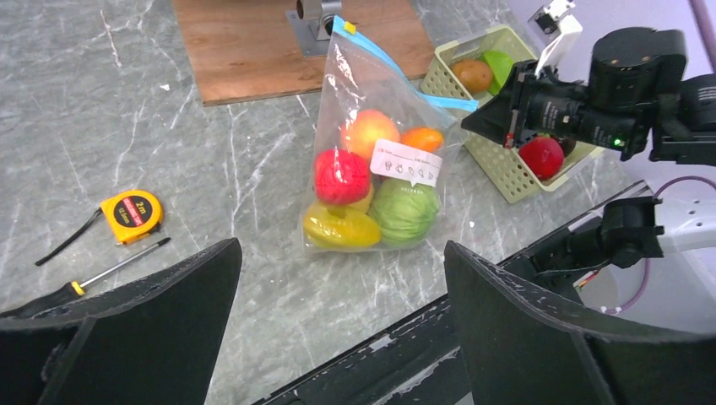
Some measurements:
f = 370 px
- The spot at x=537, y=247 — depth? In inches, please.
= 23.9
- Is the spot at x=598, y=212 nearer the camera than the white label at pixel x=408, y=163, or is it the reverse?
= white label at pixel x=408, y=163
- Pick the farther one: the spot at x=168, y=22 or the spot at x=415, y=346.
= spot at x=168, y=22
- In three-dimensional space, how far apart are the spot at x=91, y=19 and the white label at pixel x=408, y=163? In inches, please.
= 19.7
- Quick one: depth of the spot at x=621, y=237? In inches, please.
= 19.8
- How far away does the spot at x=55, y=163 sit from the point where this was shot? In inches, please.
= 17.1
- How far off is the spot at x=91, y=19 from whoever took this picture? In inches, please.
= 20.4
